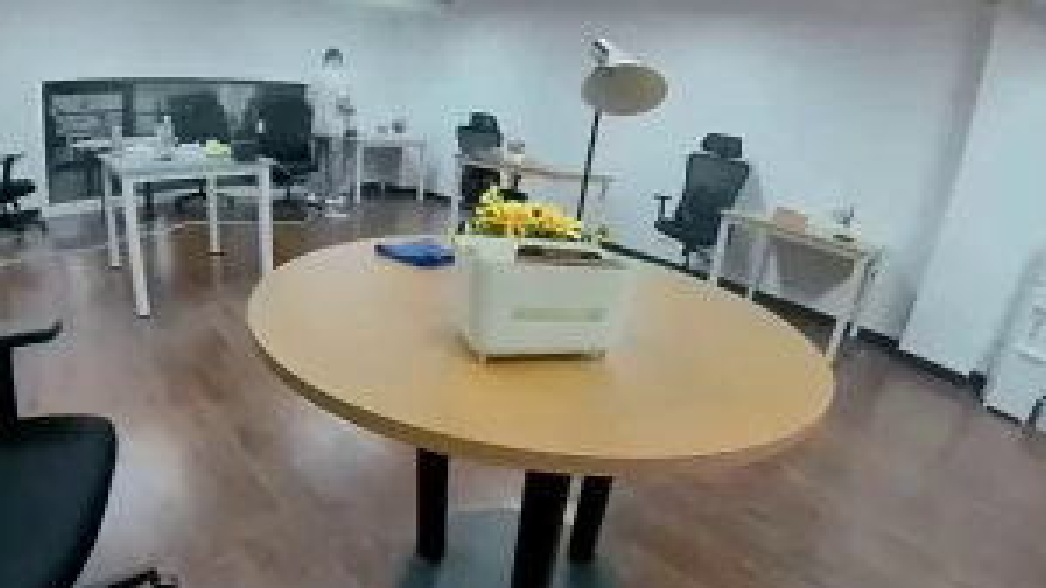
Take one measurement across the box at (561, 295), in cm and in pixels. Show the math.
Physical span ≈ 19.7 cm
Endpoints: (463, 295), (627, 295)
Span in the image = 627 − 463 = 164 px
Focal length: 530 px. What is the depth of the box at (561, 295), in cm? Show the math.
Distance from the camera = focal length × physical span / span in the image = 530 × 19.7 / 164 = 63.7 cm
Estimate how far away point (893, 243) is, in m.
3.289
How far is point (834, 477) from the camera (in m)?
1.932
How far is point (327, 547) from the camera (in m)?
1.235
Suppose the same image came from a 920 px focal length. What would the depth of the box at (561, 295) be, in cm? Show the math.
Distance from the camera = focal length × physical span / span in the image = 920 × 19.7 / 164 = 110.5 cm
